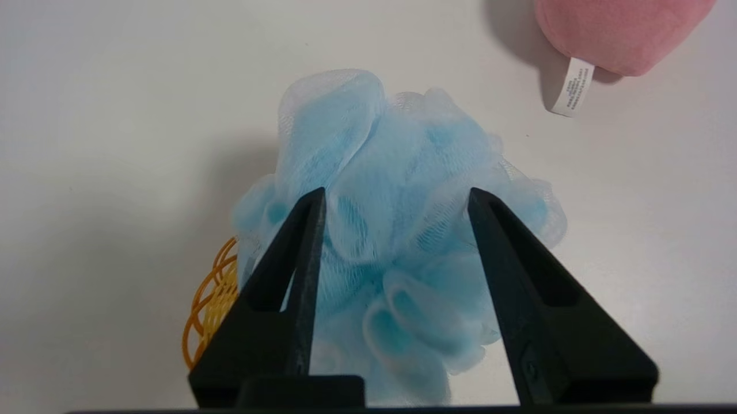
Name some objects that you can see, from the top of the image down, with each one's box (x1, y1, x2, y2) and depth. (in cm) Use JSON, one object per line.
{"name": "pink plush toy", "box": [535, 0, 716, 116], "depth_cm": 25.1}
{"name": "yellow wire basket", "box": [181, 237, 238, 370], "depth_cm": 21.5}

